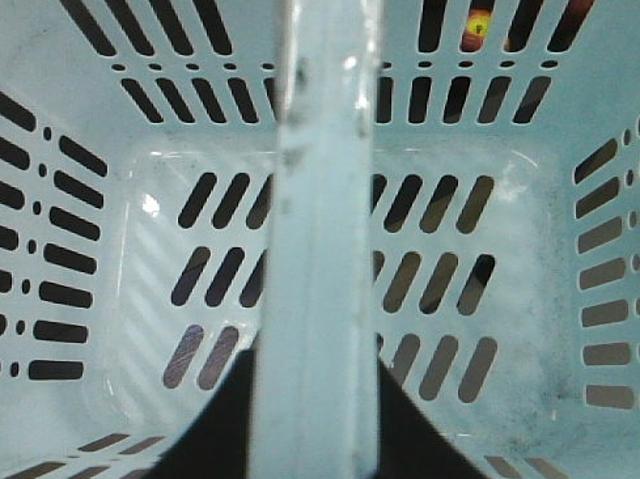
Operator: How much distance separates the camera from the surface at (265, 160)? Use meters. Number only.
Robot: 0.341
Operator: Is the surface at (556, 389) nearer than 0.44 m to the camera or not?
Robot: Yep.
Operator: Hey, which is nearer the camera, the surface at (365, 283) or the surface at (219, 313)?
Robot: surface at (365, 283)
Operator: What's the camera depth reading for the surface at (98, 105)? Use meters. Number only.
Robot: 0.298
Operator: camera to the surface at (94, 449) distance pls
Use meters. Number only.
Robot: 0.277
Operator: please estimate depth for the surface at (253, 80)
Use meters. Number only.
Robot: 0.286
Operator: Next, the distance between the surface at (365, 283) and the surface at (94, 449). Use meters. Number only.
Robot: 0.234
